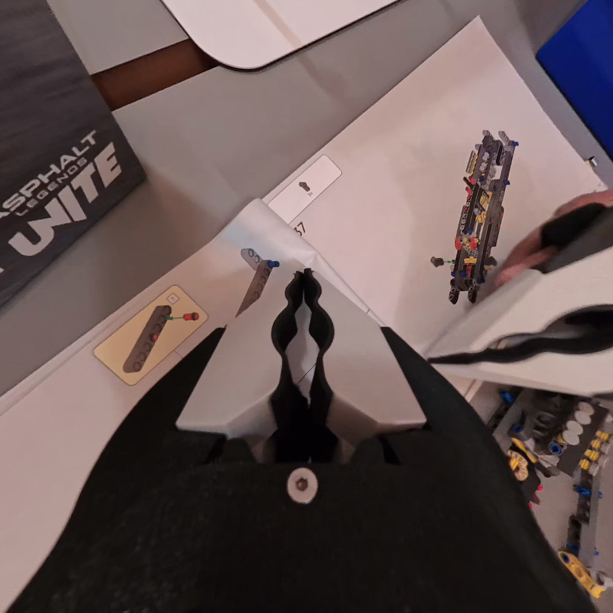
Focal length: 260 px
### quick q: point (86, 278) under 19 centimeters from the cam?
Yep.

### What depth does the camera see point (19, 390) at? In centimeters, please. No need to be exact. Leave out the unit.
11

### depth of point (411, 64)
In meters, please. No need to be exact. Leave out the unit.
0.20

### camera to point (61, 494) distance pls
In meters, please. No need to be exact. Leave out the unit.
0.11

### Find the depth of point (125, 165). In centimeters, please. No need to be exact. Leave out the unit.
12

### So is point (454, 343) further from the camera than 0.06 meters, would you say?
Yep.

